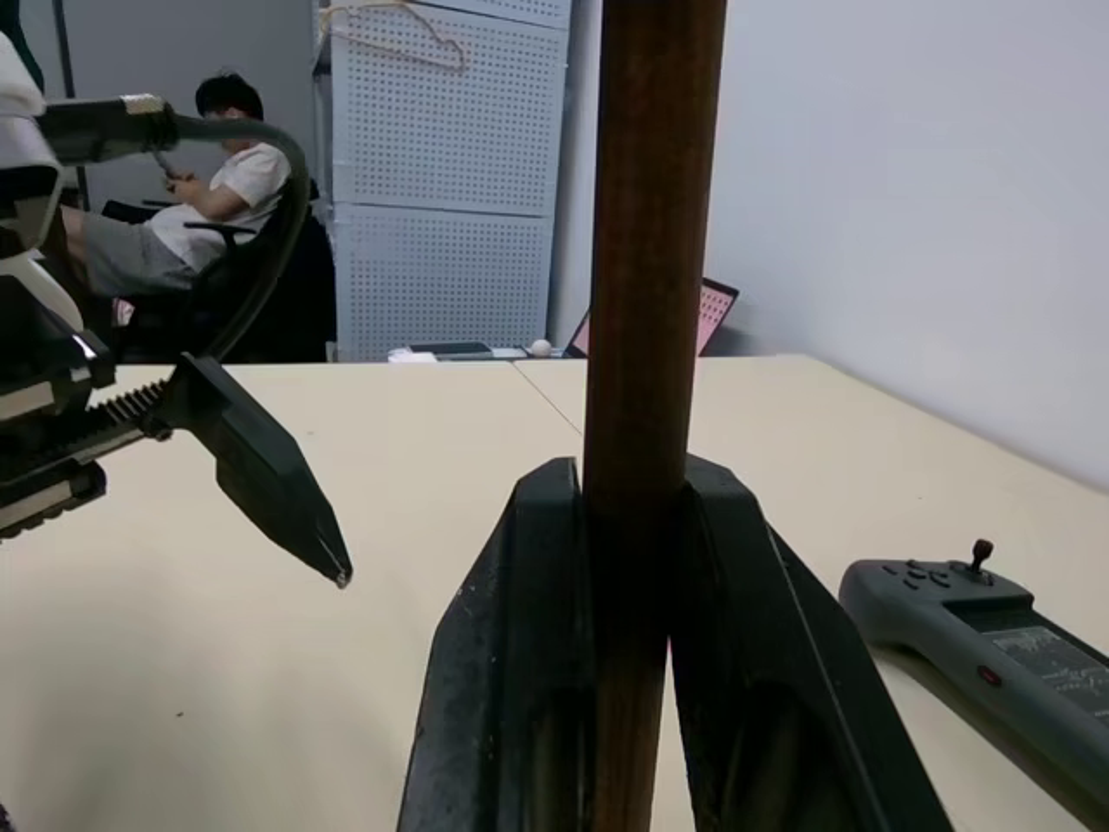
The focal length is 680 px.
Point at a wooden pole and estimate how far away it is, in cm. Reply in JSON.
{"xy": [661, 44], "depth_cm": 6.5}
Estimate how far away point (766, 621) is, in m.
0.06
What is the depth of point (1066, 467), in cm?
57.3
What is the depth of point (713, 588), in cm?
6.7
